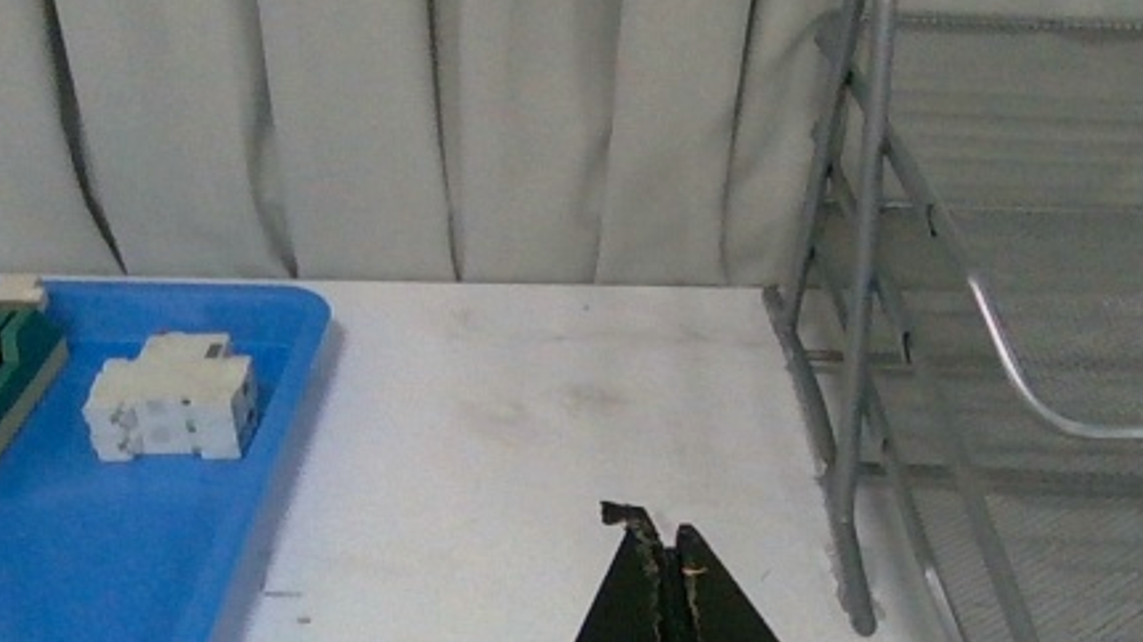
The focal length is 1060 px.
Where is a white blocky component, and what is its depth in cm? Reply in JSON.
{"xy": [176, 401], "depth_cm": 54.0}
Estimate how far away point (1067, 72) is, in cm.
58.3
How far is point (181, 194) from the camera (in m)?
0.670
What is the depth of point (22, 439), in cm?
56.8
